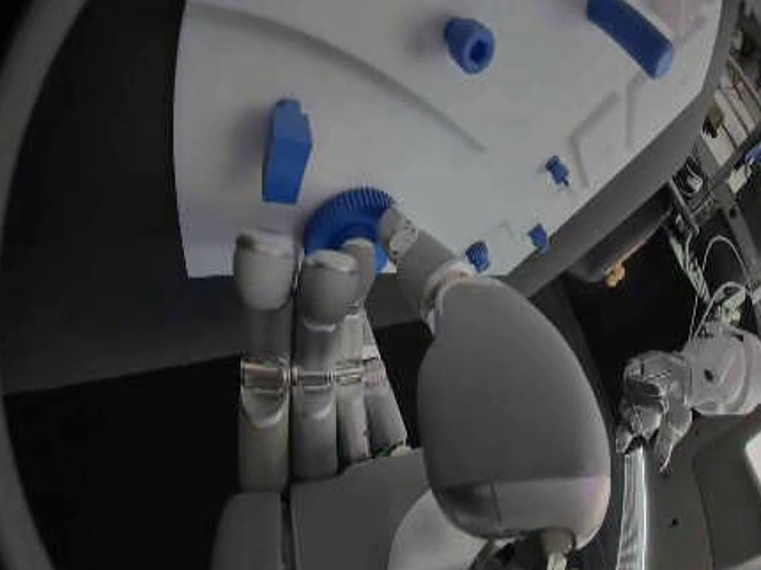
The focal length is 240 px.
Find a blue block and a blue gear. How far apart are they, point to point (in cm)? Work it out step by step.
Blue block: at (285, 151), depth ≈ 5.8 cm
Blue gear: at (347, 216), depth ≈ 11.3 cm
Difference across the image ≈ 0.5 cm
Depth difference = 11.3 - 5.8 = 5.5 cm
Distance = √(difference across the image² + depth difference²) = √(0.5² + 5.5²) = 5.5 cm
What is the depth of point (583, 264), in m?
1.076
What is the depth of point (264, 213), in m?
0.101
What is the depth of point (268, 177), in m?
0.062
